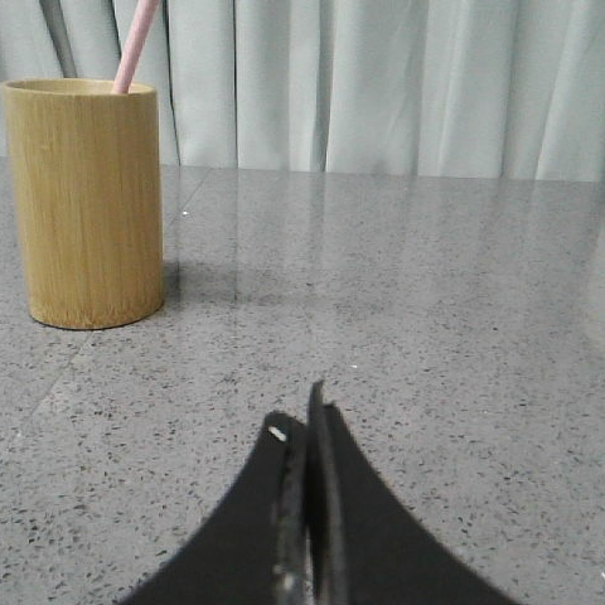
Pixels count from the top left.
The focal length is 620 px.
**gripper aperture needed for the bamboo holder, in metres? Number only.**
0.077

